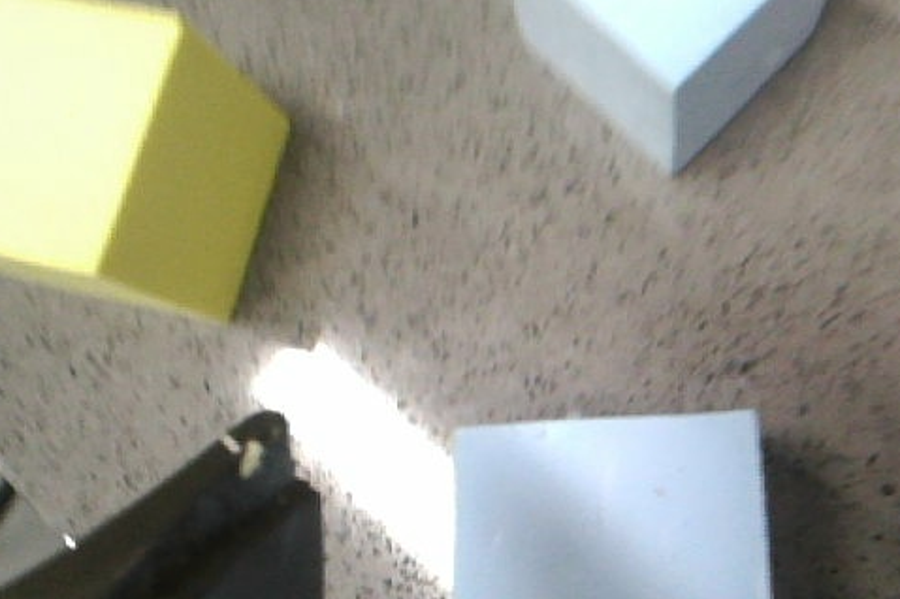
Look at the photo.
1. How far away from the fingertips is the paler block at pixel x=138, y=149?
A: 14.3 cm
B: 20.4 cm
A
